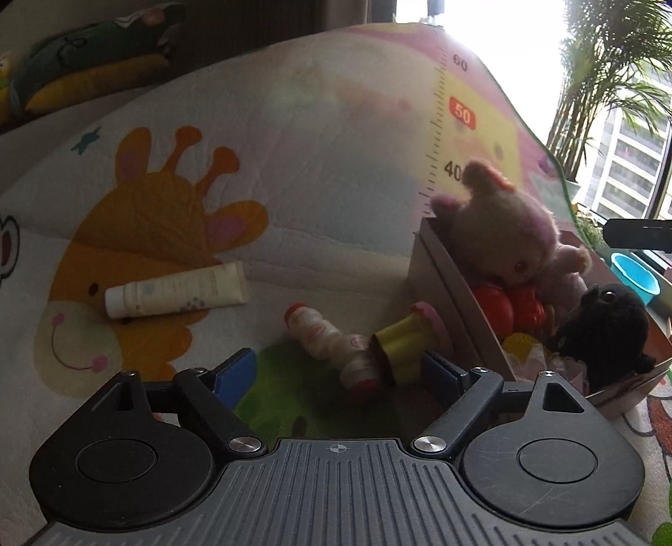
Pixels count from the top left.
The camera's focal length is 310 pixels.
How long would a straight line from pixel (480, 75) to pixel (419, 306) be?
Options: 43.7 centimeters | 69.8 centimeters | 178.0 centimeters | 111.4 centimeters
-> 43.7 centimeters
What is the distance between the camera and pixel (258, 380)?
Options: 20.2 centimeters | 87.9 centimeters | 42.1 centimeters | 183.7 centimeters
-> 20.2 centimeters
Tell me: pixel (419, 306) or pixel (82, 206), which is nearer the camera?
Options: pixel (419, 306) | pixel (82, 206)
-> pixel (419, 306)
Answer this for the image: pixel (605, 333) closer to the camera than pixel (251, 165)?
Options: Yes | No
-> Yes
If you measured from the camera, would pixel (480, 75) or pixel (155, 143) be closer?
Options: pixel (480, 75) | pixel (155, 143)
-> pixel (155, 143)
